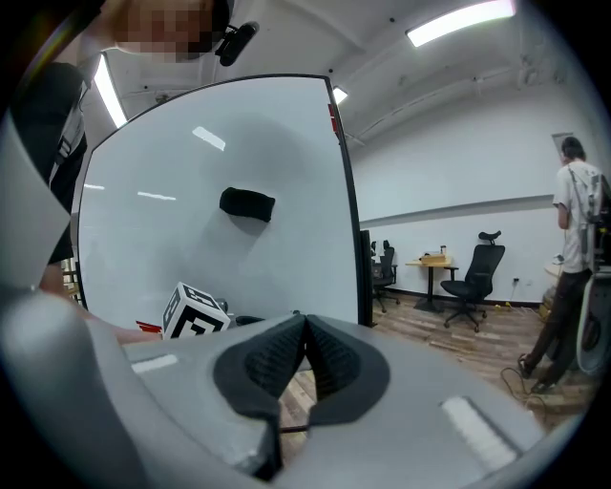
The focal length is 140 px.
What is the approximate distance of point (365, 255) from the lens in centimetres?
34.7

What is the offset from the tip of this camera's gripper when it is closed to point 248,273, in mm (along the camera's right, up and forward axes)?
(-126, -12, 206)

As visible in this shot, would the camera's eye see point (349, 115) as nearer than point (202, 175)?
No

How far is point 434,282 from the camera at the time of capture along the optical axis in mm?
1765

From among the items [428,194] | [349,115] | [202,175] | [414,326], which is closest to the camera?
[202,175]

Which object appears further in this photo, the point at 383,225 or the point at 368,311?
the point at 383,225

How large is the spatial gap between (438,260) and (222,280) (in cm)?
236.0

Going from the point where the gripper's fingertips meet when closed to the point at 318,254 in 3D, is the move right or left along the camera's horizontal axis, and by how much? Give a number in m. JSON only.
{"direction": "right", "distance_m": 0.033}

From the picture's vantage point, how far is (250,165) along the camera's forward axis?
0.31 metres

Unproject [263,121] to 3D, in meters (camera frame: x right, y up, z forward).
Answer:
(-0.121, 0.336, 0.314)

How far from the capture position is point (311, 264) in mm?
336

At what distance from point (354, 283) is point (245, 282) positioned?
265mm

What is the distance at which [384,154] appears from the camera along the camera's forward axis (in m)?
2.28

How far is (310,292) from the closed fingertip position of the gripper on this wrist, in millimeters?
237

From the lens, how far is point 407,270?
221.7 centimetres

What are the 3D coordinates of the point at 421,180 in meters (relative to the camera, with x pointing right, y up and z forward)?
(1.810, 1.033, 1.828)

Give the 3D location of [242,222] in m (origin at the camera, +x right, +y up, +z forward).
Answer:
(-0.148, 0.052, 0.310)

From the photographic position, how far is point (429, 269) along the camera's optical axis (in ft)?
5.85

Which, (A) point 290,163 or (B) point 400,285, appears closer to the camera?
(A) point 290,163

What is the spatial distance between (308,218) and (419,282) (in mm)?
2626

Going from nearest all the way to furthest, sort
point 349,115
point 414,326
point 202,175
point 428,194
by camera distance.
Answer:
point 202,175 → point 414,326 → point 428,194 → point 349,115

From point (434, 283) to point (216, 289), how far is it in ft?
8.77

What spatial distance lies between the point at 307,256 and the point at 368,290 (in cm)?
18.3

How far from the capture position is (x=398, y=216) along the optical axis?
227.9 centimetres

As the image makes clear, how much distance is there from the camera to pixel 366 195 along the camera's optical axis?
8.989ft

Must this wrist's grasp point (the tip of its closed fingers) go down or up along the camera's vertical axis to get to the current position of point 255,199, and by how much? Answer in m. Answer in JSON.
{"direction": "up", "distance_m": 0.147}

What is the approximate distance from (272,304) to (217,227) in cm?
22.0
